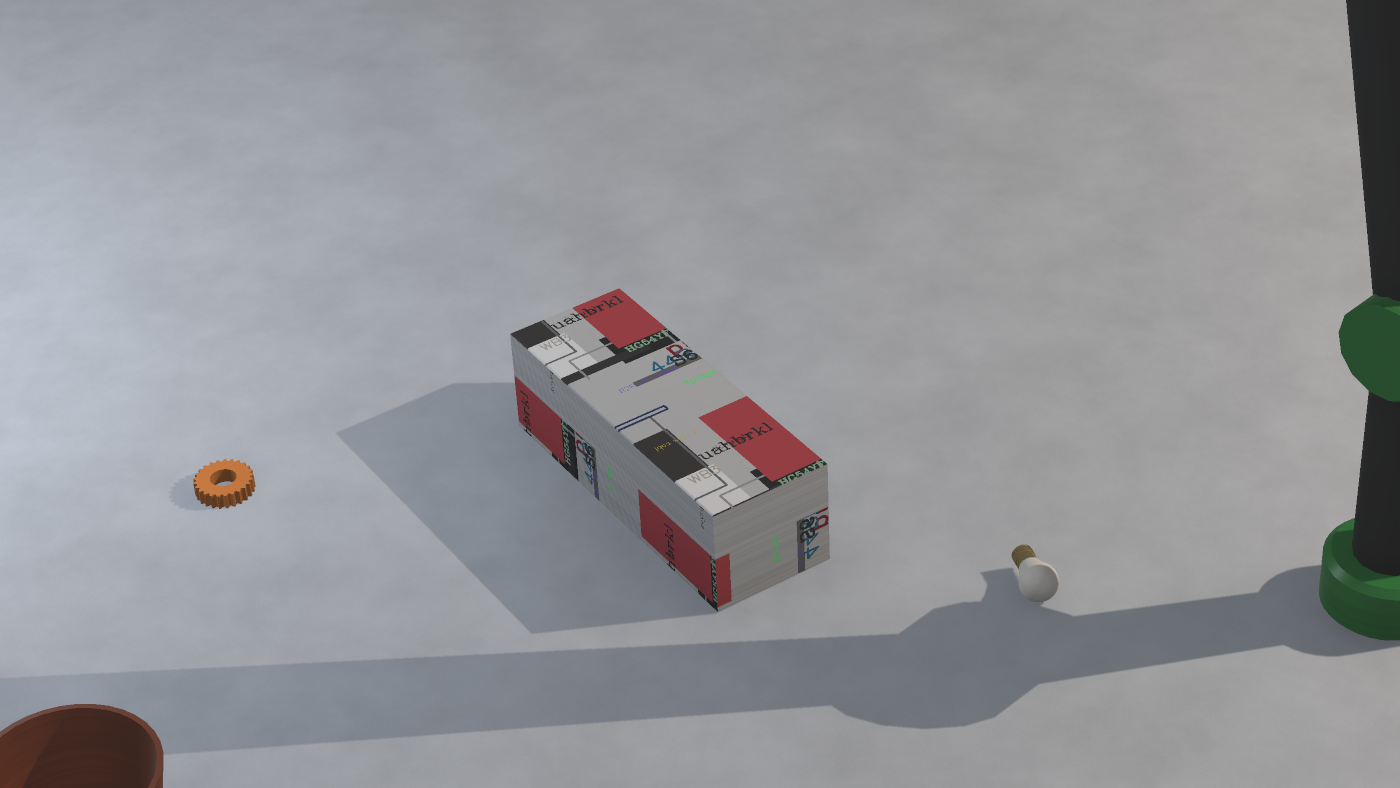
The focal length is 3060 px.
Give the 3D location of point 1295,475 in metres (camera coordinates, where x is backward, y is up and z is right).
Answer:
(-1.695, -0.045, 0.330)

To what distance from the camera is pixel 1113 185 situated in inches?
76.16

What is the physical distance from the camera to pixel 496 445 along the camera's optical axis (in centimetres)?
174.8

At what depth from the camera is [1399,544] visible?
155.8cm

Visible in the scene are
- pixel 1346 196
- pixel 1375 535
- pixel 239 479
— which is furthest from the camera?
pixel 1346 196

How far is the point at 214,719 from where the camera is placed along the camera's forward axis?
1.575m

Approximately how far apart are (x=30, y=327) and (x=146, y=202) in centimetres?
14.4

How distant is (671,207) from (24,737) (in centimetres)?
63.0

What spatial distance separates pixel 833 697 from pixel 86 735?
376mm

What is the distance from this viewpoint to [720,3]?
7.020 ft

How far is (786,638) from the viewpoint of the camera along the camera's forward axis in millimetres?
1605

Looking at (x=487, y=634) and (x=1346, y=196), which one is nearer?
(x=487, y=634)

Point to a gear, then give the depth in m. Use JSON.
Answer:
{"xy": [226, 492], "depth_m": 1.710}

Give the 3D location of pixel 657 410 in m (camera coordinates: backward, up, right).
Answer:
(-1.657, -0.009, -0.023)

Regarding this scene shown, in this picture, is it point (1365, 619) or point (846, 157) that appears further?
point (846, 157)

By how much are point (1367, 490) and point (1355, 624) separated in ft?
0.249

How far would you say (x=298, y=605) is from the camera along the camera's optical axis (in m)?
1.644

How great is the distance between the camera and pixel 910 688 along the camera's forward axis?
1570mm
